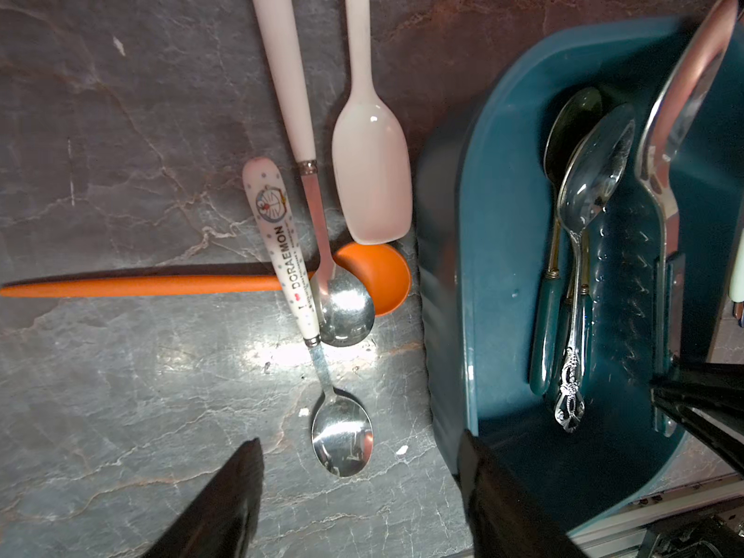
Query: Does the direction the gripper faces take it within 4.9cm of the orange spoon @ 376,262?
Result: yes
Query: If the gripper moves 13cm in the direction it points, is it still short of the orange spoon @ 376,262, or not?
Result: no
